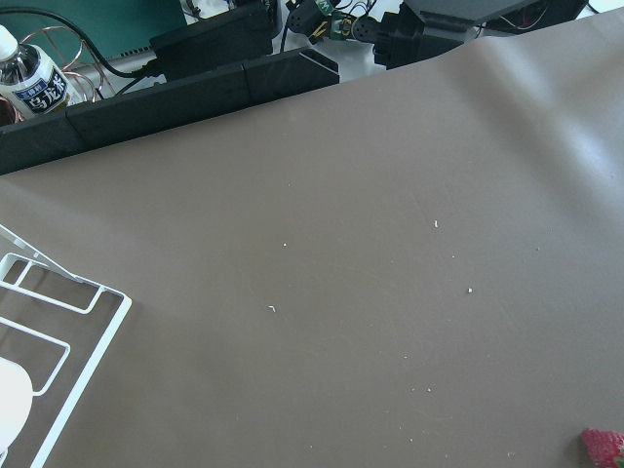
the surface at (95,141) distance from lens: 48.2 centimetres
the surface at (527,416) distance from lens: 35.9 centimetres
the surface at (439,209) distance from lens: 44.4 centimetres
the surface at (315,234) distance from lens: 43.6 centimetres
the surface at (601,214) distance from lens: 43.6 centimetres
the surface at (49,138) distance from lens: 46.2 centimetres
